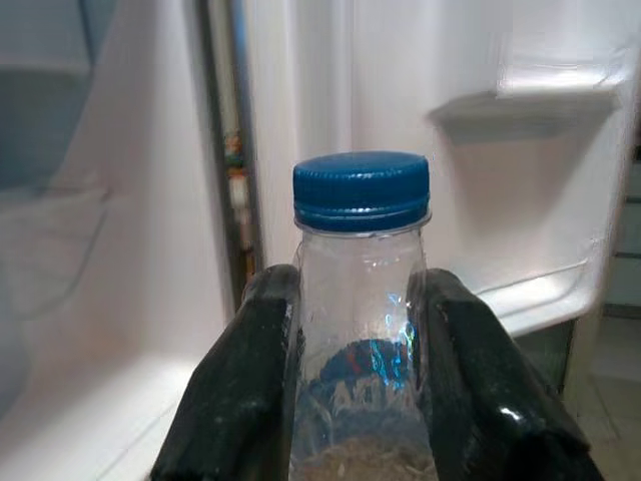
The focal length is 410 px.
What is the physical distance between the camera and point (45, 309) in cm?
42.3

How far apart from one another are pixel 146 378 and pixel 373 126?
1.085 ft

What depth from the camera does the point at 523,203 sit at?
43.7 centimetres

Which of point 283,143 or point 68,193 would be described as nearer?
point 283,143

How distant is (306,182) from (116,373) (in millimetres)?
426

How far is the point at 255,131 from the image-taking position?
0.32 m

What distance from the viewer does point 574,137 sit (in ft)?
1.35

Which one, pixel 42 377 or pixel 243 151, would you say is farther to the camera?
pixel 42 377

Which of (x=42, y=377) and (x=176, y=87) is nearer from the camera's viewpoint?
(x=176, y=87)

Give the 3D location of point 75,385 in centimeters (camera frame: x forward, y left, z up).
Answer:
(40.3, 24.8, -14.5)

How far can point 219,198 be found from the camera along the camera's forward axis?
1.157ft

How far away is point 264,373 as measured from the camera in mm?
61

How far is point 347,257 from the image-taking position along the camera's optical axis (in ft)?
0.26

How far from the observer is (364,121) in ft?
1.15

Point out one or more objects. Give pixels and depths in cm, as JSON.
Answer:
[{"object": "ribbed blue cap", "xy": [361, 189], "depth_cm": 7.4}]

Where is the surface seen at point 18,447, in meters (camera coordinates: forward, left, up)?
(0.335, 0.252, -0.171)
